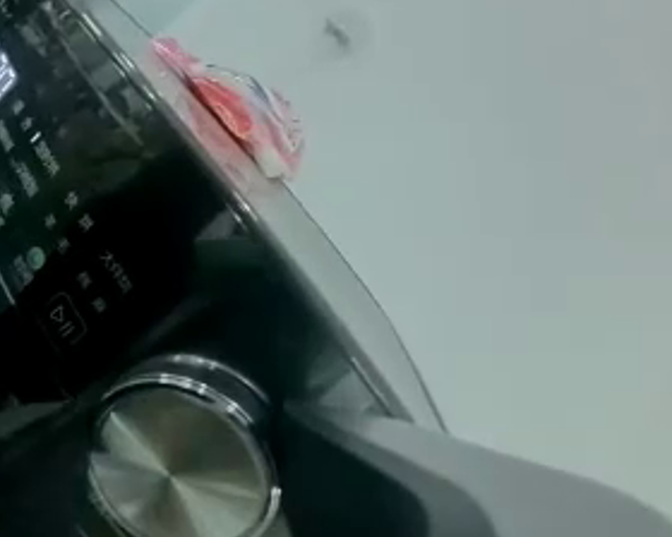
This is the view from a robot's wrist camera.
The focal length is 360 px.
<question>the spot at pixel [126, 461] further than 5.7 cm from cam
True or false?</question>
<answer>True</answer>
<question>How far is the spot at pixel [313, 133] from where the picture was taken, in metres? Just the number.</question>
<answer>0.849</answer>
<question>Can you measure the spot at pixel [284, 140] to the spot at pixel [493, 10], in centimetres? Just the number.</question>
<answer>80.4</answer>
